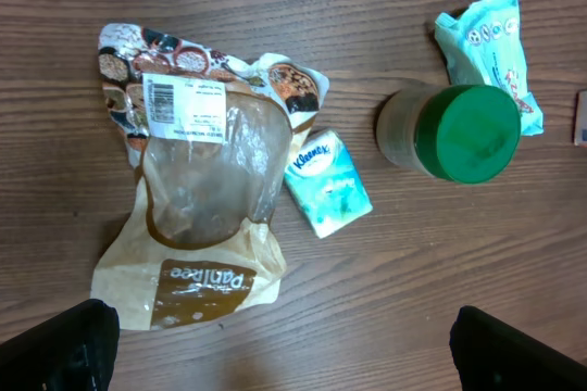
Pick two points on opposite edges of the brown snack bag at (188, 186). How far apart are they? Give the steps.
True size ≈ 20.7 cm
Edges: (159, 329), (216, 51)
Apparent size = √((216 - 159)² + (329 - 51)²) = 284 px
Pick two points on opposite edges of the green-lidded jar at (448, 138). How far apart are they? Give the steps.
True size ≈ 6.2 cm
Edges: (448, 87), (448, 179)
Apparent size = 179 - 87 = 92 px
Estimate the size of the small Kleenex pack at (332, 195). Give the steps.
True size ≈ 7.3 cm
Edges: (304, 145), (348, 223)
Apparent size = √((348 - 304)² + (223 - 145)²) = 90 px
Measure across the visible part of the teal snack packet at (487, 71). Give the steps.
True size ≈ 6.0 cm
Edges: (451, 80), (525, 63)
Apparent size = √((525 - 451)² + (80 - 63)²) = 76 px
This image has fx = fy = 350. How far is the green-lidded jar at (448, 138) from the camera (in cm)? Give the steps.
Distance = focal length · true size / apparent size = 350 · 6.2 / 92 = 23.6 cm
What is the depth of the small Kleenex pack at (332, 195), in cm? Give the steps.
Distance = focal length · true size / apparent size = 350 · 7.3 / 90 = 28.4 cm
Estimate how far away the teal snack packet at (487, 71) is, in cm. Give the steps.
Distance = focal length · true size / apparent size = 350 · 6.0 / 76 = 27.6 cm
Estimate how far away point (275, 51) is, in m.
0.270
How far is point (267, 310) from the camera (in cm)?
32.5
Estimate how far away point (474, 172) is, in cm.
23.9
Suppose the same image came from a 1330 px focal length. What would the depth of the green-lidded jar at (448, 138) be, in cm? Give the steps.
Distance = focal length · true size / apparent size = 1330 · 6.2 / 92 = 89.6 cm
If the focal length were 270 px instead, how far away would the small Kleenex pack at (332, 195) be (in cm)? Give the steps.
Distance = focal length · true size / apparent size = 270 · 7.3 / 90 = 21.9 cm
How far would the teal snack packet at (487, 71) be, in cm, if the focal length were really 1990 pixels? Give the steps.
Distance = focal length · true size / apparent size = 1990 · 6.0 / 76 = 157.1 cm
